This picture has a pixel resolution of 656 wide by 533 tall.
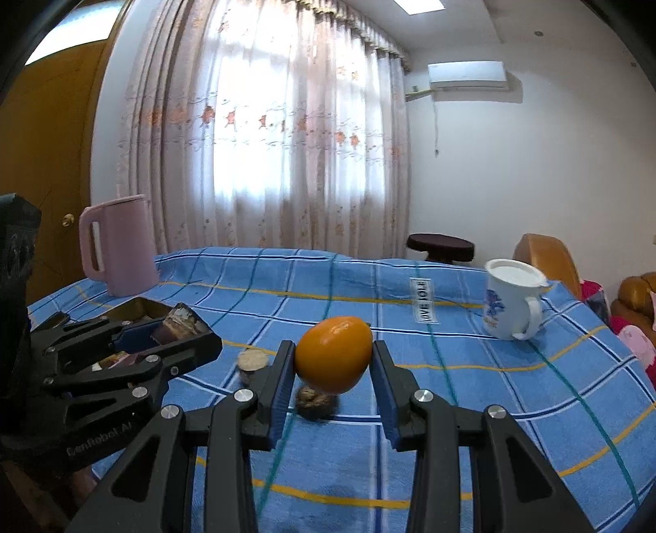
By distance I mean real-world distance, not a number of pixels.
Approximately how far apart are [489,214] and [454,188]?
1.412 feet

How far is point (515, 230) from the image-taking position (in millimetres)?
1814

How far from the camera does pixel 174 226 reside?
3.234 feet

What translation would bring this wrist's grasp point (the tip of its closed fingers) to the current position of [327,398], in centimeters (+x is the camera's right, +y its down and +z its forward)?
(-0.4, 6.2, 6.8)

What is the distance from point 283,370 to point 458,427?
69 mm

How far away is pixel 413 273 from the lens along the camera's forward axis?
414 mm

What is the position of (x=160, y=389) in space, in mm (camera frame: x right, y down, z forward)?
(-73, 46, 82)

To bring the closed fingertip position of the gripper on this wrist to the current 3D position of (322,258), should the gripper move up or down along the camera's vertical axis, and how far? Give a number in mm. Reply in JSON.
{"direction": "up", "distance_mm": 80}

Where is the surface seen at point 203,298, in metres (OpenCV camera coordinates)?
(-0.236, 0.029, 0.423)

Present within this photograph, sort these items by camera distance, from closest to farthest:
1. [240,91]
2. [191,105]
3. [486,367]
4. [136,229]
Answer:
[486,367], [136,229], [191,105], [240,91]

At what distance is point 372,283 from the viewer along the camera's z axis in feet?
1.367

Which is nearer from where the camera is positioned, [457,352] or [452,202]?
[457,352]

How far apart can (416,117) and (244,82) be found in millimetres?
1852

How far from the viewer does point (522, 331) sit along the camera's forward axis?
0.904 feet

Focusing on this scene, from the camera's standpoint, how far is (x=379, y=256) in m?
2.211

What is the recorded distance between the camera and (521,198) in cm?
169.2

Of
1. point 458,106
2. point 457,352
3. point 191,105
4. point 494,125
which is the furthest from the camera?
point 458,106

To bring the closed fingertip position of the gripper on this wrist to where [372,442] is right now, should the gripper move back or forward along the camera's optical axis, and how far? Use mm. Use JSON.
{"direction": "forward", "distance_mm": 38}

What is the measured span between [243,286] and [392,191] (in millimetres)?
2048

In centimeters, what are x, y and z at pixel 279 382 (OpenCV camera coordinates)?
(-1.9, 3.7, 8.7)

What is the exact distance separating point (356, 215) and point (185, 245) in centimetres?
129.9

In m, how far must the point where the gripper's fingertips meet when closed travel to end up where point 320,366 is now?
0.026

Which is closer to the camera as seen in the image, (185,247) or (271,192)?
(185,247)

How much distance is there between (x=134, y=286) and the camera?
0.425 meters

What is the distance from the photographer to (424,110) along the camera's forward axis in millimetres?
2014

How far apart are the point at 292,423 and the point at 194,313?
125mm

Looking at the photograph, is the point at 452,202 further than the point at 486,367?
Yes
